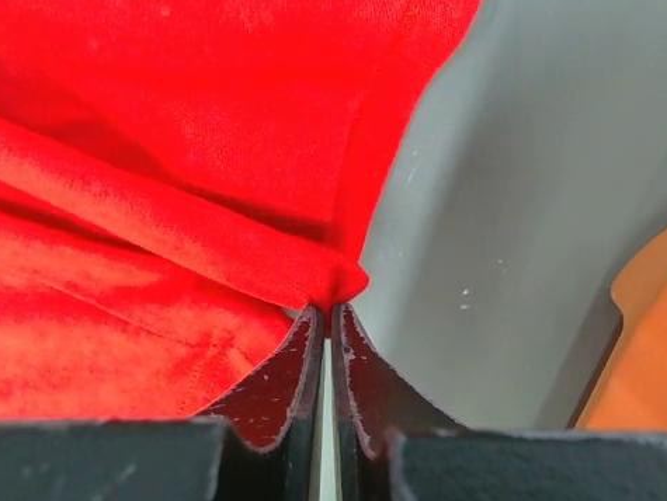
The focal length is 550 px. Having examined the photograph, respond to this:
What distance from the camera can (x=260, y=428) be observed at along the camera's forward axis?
7.2 cm

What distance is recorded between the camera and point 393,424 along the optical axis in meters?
0.075

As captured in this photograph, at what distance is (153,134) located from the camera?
0.151 m

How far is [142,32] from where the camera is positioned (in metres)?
0.142

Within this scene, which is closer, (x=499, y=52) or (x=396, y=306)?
(x=499, y=52)

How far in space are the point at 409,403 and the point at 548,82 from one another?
0.114m

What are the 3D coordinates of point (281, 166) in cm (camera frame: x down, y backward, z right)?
(-2.3, -15.3, -1.4)

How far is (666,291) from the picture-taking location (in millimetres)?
159

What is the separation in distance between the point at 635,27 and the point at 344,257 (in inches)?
4.20

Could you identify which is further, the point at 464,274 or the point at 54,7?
the point at 464,274

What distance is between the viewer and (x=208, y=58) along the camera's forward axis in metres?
0.145

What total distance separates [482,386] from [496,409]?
0.012 metres

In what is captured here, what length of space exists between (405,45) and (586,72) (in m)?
0.055

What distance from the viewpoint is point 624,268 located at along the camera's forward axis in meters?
0.182

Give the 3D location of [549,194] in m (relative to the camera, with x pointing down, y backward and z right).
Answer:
(-0.018, -0.170, 0.067)

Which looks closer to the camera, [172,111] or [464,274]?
[172,111]

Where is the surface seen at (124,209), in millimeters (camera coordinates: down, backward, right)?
(-11, -150, -57)

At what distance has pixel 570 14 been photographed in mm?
151

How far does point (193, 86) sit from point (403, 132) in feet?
0.195

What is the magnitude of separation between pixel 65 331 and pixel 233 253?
2.25 inches

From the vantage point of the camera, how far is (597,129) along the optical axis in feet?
0.537
